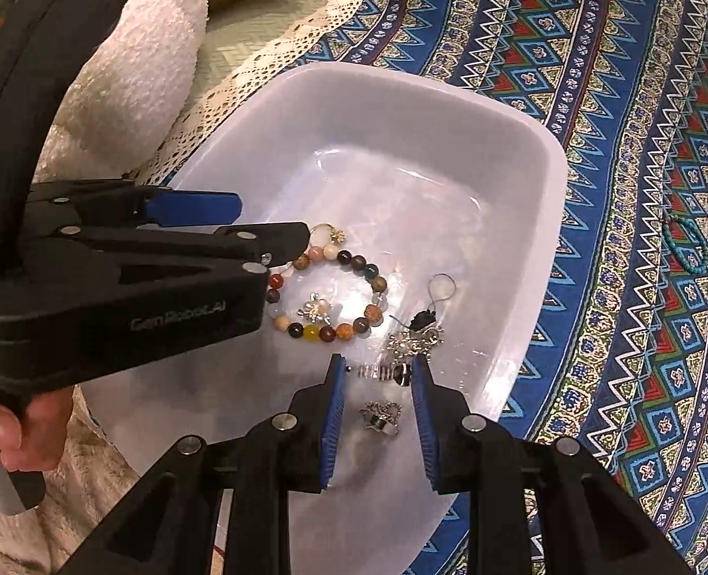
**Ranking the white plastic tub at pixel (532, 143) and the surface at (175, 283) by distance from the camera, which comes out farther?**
the white plastic tub at pixel (532, 143)

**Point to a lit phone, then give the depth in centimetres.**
not visible

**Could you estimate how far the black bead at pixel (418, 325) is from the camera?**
roughly 18.6 cm

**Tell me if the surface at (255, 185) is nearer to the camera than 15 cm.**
no

